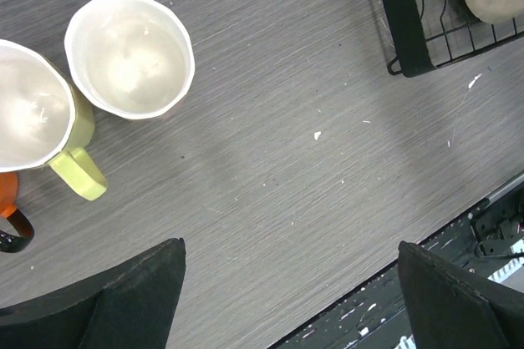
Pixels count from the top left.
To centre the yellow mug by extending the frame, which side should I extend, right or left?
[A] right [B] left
[B]
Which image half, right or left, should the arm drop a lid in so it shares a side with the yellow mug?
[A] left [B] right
[A]
